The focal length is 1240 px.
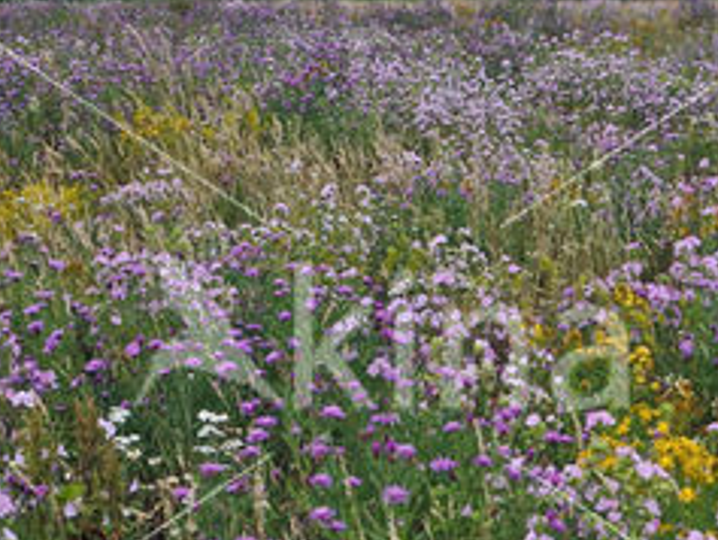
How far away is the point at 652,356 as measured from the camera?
498cm

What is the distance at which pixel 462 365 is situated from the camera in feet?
15.1

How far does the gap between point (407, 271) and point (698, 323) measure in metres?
1.27

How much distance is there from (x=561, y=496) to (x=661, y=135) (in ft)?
18.4

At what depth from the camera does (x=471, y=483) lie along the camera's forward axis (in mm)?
3902

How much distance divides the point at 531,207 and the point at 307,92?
387cm

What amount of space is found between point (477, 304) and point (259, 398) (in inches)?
46.4

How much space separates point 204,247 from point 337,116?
3467 mm

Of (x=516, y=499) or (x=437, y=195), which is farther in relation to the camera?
(x=437, y=195)

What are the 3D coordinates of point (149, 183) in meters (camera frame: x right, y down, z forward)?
(-1.17, -0.48, 7.03)

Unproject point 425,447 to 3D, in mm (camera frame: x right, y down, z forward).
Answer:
(222, 588, 4082)

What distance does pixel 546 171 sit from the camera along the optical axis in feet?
23.0

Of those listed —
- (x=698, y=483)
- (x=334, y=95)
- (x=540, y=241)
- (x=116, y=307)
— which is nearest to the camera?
(x=698, y=483)

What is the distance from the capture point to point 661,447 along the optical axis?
3381 mm

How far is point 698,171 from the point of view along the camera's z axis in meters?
7.90

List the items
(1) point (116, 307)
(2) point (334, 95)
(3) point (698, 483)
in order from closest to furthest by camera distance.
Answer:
(3) point (698, 483) < (1) point (116, 307) < (2) point (334, 95)

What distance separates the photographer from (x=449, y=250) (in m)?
6.11

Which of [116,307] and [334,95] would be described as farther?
[334,95]

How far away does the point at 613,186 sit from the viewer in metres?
7.31

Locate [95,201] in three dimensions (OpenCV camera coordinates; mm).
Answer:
(-1561, -399, 7444)

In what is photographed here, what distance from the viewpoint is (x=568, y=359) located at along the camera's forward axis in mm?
4488

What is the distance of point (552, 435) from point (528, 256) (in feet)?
7.55

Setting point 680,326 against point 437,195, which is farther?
point 437,195
